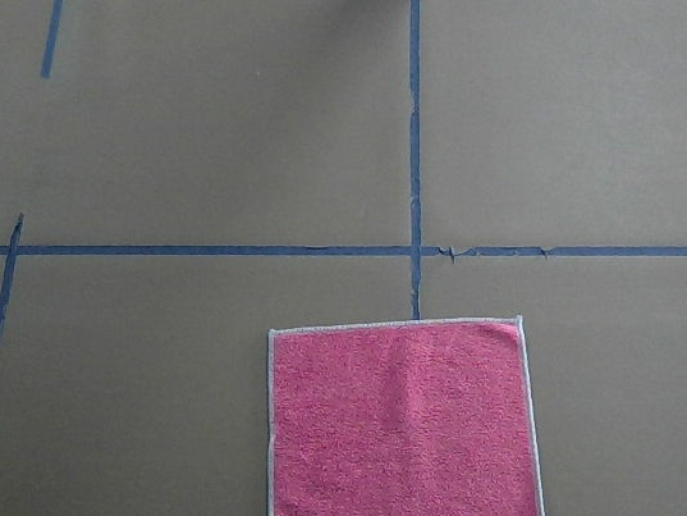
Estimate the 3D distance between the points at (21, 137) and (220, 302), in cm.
29.0
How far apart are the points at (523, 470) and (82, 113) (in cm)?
59.4
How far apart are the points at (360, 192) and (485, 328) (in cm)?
19.8
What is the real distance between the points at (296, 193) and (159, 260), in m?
0.15
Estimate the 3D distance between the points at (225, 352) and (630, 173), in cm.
45.1
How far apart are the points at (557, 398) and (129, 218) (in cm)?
46.5
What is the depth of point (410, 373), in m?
0.85
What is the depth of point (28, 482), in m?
0.81
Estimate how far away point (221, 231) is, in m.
0.90
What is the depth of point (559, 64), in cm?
98.0
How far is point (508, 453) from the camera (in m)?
0.82
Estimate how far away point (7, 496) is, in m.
0.80
